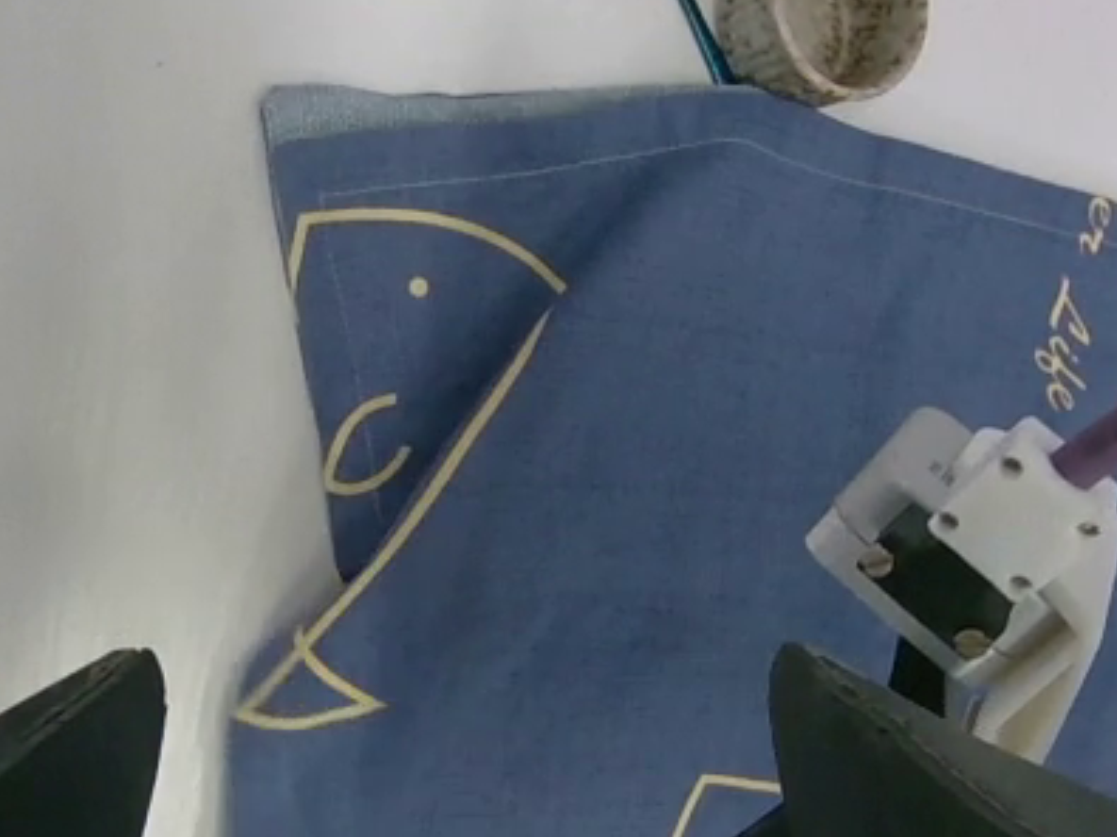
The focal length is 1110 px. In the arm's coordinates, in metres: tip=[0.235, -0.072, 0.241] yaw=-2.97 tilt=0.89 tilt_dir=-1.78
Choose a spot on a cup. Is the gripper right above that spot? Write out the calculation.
Cup: pixel (827, 1)
Going straight down, the gripper lands at: (174, 544)
Gap right in the image ≈ 0.250 m
Gap up in the image ≈ 0.204 m
Image right, in the arm's axes = (cos(yaw), sin(yaw)) = (cos(-2.97), sin(-2.97)) = (-0.985, -0.171)
Image up, in the arm's axes = (-sin(yaw), cos(yaw)) = (0.171, -0.985)
Move = gap right · image right + gap up · image up = 0.250 · (-0.985, -0.171) + 0.204 · (0.171, -0.985) = (-0.211, -0.244) m
New position = tip + move = (0.235, -0.072) + (-0.211, -0.244) = (0.024, -0.316) m
Length of the move = √((-0.211)² + (-0.244)²) = 0.323 m
Lined up (within 0.02 m)? 0.323 ≥ 0.02, so no
